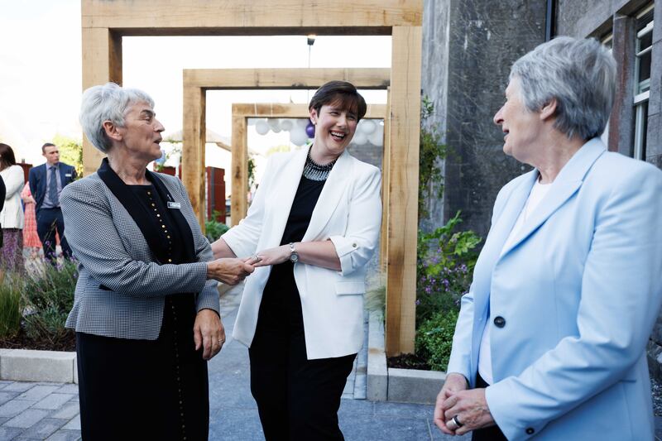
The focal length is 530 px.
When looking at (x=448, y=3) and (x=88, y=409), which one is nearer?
(x=88, y=409)

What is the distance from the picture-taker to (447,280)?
5473 millimetres

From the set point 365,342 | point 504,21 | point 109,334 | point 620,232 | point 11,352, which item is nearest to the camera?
point 620,232

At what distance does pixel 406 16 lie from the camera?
415cm

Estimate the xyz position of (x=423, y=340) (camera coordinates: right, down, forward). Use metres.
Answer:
(0.77, 1.00, 4.46)

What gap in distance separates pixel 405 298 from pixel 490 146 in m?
5.09

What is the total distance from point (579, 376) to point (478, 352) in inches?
16.9

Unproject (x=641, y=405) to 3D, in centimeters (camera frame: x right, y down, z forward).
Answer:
(78, 47, 134)

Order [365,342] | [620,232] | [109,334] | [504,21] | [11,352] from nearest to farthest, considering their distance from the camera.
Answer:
[620,232] → [109,334] → [11,352] → [365,342] → [504,21]

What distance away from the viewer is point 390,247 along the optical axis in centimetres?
436

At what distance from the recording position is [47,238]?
756 centimetres

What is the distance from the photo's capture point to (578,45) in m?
1.43

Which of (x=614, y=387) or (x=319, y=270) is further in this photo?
(x=319, y=270)

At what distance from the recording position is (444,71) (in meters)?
9.12

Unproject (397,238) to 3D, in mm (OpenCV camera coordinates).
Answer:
(543, 148, 4355)

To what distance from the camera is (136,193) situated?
7.36ft

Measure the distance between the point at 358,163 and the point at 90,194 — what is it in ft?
3.84

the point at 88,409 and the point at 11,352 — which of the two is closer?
the point at 88,409

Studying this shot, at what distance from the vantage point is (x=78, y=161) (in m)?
15.8

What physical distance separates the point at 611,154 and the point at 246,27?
3.48m

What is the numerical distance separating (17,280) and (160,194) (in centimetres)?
339

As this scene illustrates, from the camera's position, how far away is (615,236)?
124cm

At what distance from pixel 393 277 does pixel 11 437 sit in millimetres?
2847
